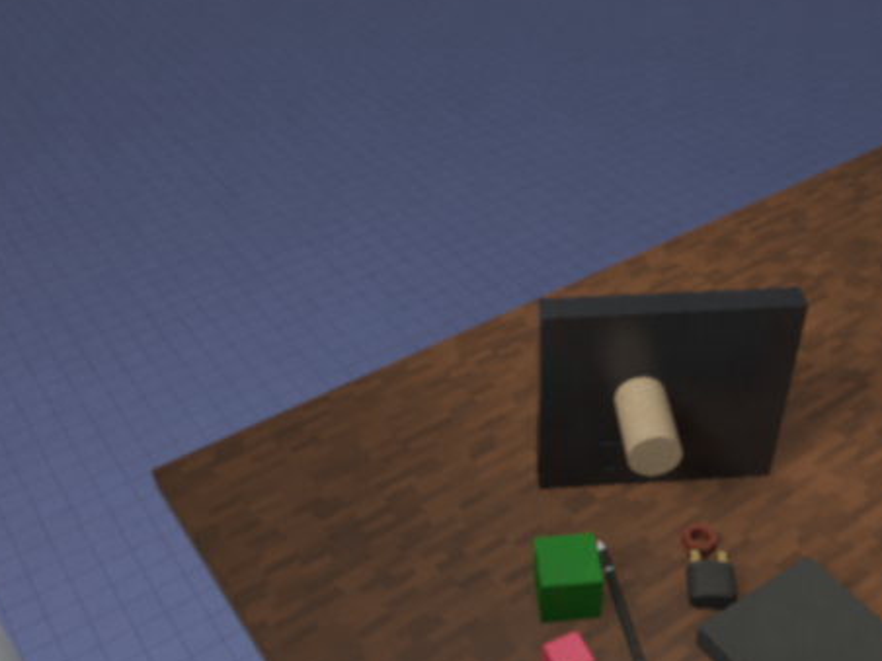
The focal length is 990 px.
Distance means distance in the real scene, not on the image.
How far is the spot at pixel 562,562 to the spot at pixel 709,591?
11.8 centimeters
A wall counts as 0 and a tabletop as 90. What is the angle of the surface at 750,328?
0 degrees
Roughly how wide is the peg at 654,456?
4.3 centimeters
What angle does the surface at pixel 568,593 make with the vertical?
2 degrees
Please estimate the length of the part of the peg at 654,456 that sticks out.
6.9 centimeters
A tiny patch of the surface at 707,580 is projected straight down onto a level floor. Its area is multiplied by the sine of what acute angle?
87 degrees
